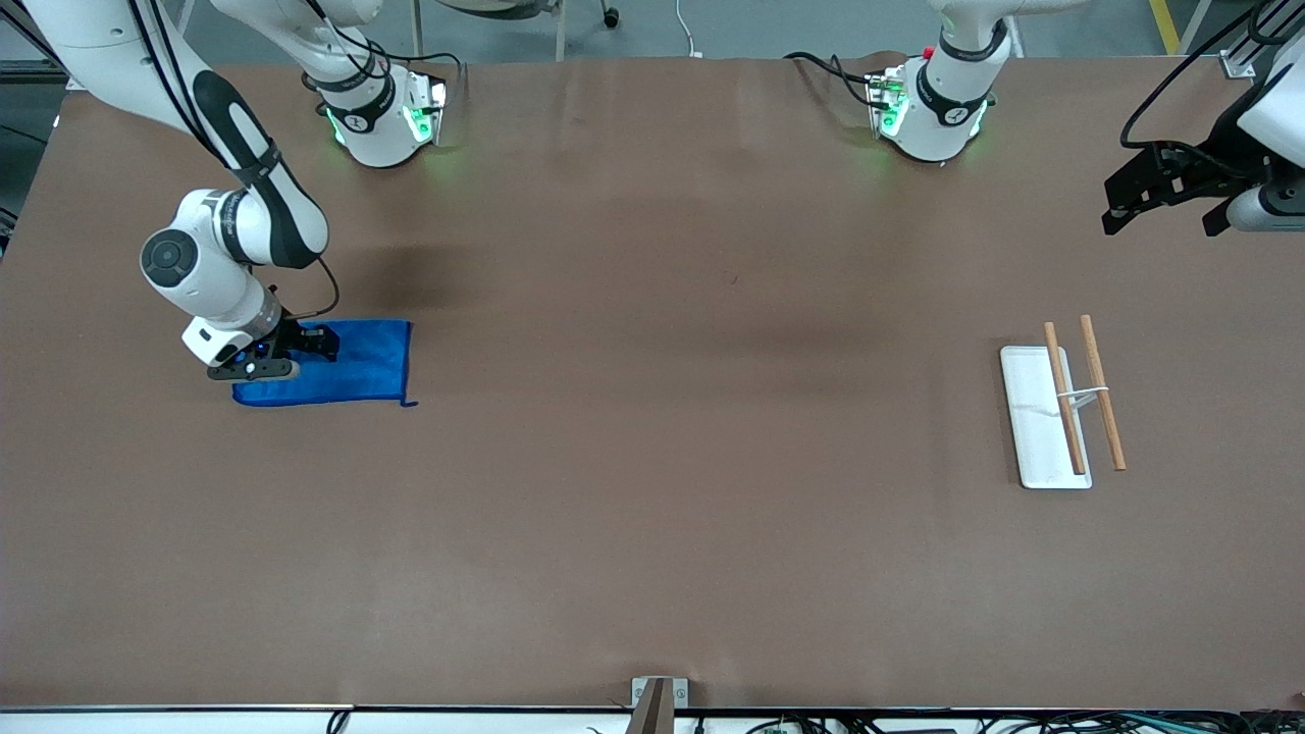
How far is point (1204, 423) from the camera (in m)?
1.093
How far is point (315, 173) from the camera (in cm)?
129.5
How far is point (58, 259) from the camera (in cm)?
124.7
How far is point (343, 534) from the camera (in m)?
1.060
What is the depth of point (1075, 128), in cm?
130.9
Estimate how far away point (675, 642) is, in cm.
98.8
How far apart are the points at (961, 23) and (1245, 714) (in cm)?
108.0
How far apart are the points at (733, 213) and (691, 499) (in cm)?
54.0
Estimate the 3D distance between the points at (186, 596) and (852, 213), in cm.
129.1
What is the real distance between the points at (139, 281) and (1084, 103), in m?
1.851
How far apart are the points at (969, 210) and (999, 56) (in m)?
0.274
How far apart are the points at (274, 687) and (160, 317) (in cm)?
69.0
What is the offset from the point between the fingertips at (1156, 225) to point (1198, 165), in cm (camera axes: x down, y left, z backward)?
-2.7, 4.1, 9.8
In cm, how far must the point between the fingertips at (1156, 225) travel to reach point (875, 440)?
54.2
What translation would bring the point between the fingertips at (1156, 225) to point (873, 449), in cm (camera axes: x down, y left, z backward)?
26.6, 11.1, -46.4
